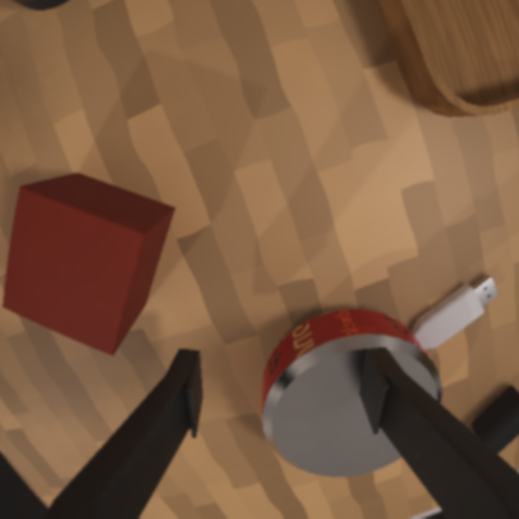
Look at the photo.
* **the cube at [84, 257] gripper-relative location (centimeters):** 7.0 left; 5.3 up; 1.0 back
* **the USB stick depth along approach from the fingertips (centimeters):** 2.7
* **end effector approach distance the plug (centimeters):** 1.1
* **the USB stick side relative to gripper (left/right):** right
